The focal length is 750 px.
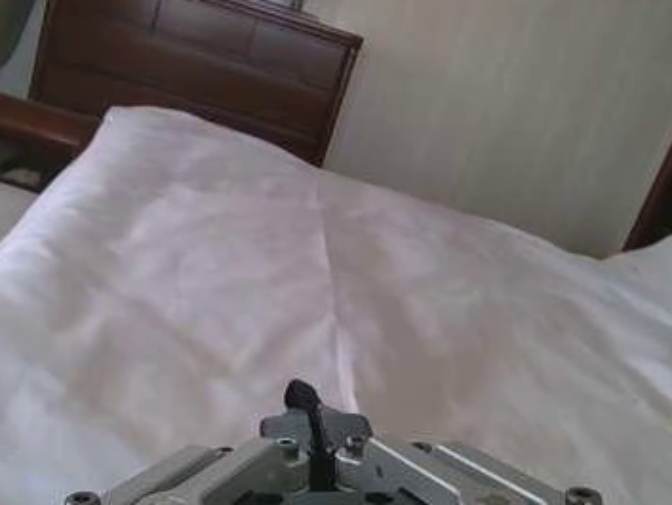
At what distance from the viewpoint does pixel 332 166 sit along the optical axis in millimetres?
3426

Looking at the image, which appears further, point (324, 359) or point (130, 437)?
point (324, 359)

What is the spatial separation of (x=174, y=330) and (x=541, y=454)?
296mm

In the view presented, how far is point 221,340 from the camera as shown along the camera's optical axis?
58.9cm

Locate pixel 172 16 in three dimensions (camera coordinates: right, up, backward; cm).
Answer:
(-59.8, 86.2, -270.7)

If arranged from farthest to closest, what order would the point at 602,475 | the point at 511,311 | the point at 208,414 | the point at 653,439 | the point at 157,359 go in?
the point at 511,311 > the point at 653,439 > the point at 602,475 > the point at 157,359 > the point at 208,414

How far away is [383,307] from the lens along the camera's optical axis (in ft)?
2.506

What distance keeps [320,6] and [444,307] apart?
261.8 centimetres

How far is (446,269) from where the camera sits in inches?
39.09

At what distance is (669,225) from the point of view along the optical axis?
3.528 meters

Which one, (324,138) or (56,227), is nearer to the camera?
(56,227)

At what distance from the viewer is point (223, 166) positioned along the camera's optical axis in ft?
3.730

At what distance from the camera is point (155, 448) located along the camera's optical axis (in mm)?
416

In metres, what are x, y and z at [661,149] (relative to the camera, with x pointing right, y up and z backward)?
(1.474, 0.468, -3.566)

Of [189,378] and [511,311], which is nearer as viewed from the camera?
[189,378]

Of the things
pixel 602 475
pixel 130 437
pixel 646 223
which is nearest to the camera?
pixel 130 437

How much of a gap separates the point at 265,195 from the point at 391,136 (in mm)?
2418

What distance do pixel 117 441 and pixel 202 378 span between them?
113 mm

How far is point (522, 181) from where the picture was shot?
3.545 m

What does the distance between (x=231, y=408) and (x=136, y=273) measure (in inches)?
9.34

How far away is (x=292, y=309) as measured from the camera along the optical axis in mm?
676

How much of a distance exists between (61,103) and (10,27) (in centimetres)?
40.4

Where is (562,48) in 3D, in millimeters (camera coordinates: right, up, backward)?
(980, 888, -3378)
